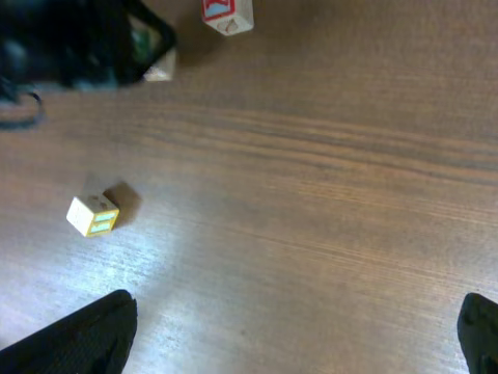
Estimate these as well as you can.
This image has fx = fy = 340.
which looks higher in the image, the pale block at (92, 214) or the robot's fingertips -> In the image, the pale block at (92, 214) appears higher than the robot's fingertips.
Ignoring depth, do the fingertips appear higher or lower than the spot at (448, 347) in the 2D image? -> The fingertips are higher in the 2D image.
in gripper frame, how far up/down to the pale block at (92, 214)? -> You'd move 8.9 cm down.
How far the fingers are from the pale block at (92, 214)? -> Distance is 30.3 cm.
